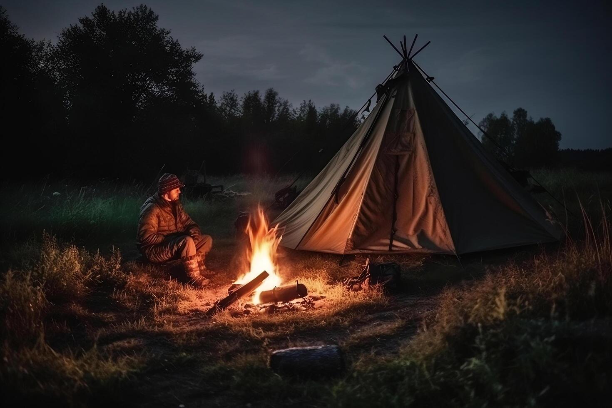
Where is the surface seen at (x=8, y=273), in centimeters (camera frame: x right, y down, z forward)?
(-270, 63, 405)

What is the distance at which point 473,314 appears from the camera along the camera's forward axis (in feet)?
9.99

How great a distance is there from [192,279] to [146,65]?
1449 cm

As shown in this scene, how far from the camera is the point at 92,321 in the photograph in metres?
4.15

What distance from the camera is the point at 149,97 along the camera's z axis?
18000mm

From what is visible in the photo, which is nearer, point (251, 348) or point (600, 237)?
point (251, 348)

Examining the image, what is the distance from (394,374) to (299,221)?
14.0 feet

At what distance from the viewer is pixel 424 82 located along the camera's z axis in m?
6.73

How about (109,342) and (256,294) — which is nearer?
(109,342)

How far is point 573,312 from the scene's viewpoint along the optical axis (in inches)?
118

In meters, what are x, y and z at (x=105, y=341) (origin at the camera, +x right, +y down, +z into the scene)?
(-1.66, 1.14, 3.70)

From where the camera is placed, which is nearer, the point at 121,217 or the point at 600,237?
the point at 600,237

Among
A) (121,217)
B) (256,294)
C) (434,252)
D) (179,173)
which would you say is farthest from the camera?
(179,173)

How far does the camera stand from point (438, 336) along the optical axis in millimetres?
3047

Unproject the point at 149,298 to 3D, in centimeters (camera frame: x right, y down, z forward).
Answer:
(-174, 105, 494)

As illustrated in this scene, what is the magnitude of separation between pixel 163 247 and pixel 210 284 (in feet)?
2.37

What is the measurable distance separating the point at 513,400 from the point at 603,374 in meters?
0.46

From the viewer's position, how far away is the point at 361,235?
6.10 m

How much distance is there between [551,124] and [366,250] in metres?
23.0

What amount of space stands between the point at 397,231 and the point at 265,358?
328 centimetres

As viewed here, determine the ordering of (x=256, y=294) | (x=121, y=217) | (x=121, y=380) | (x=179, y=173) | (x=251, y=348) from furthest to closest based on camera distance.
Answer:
(x=179, y=173) → (x=121, y=217) → (x=256, y=294) → (x=251, y=348) → (x=121, y=380)

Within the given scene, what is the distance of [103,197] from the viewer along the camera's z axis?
10242mm

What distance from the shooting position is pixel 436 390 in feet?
8.30
